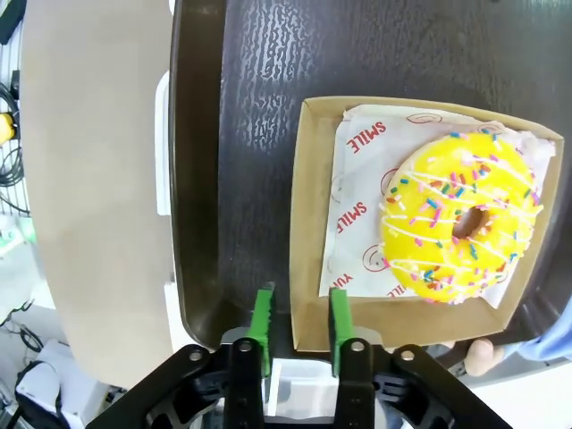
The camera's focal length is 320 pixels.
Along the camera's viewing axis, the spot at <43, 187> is 37.2 cm out.
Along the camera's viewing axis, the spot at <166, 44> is 31.3 cm out.
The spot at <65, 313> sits 45.9 cm from the camera.
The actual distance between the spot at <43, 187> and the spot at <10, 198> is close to 29.4 cm.
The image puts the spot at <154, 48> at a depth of 31.4 cm.
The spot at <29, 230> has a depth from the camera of 54.1 cm.
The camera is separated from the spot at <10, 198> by 52.0 cm.
